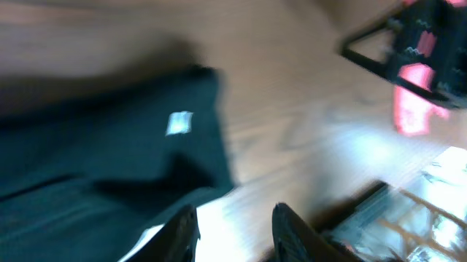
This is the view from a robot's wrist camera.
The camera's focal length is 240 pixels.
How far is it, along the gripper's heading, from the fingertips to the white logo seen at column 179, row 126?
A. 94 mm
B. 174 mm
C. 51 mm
B
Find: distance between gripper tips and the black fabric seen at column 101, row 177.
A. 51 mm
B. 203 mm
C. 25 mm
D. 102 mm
B
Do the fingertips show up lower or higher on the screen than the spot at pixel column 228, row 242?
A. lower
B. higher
B
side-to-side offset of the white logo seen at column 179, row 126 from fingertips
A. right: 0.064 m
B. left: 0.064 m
B
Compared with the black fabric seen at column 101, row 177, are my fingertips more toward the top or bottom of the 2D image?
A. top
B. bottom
B
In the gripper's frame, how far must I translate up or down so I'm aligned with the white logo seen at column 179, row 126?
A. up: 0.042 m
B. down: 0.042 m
B
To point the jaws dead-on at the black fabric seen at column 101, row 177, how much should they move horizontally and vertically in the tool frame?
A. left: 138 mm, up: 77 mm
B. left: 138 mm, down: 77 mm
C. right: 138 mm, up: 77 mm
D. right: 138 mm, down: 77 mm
B
